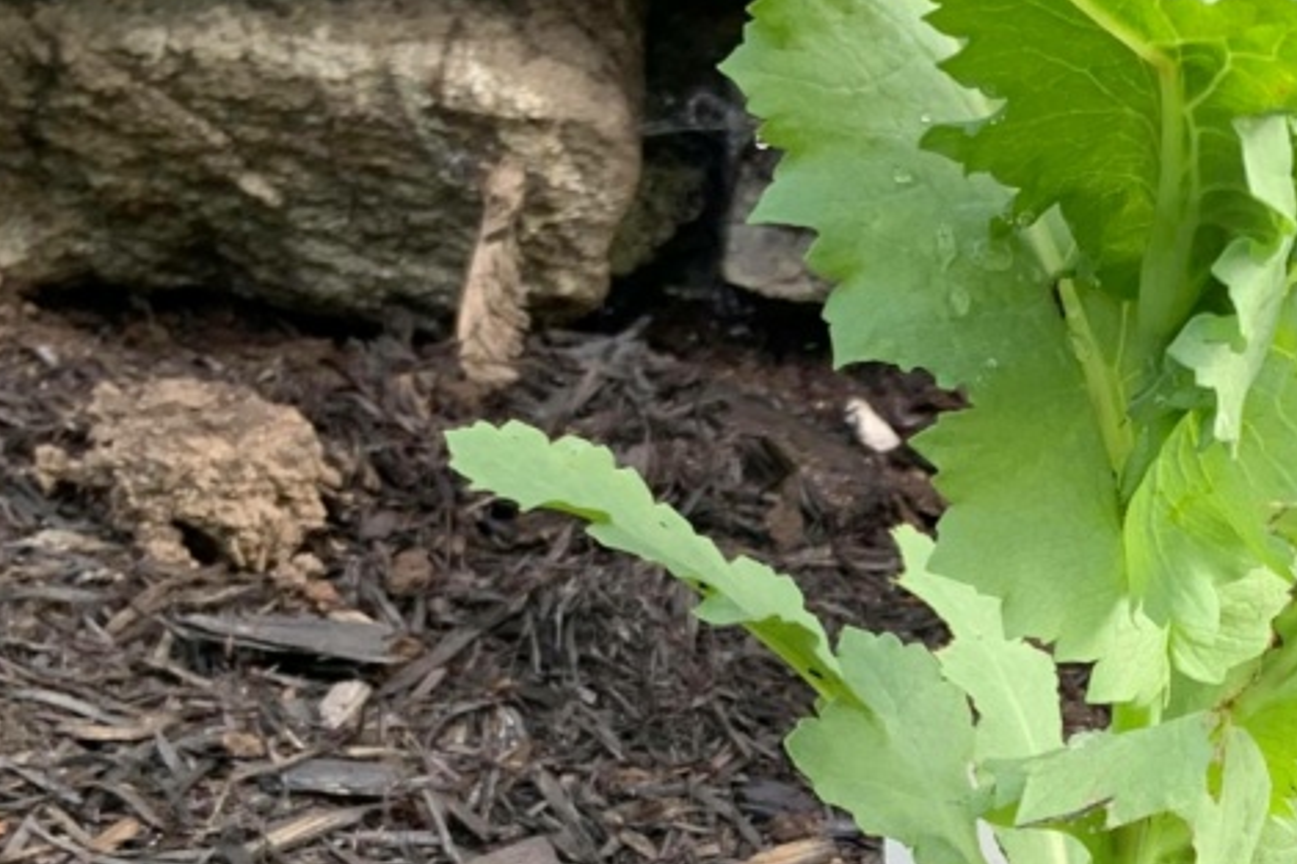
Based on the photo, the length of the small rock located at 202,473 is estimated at 5.8 centimetres.
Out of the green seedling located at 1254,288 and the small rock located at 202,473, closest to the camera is the green seedling.
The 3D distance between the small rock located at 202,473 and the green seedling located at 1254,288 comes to 34.9 centimetres.
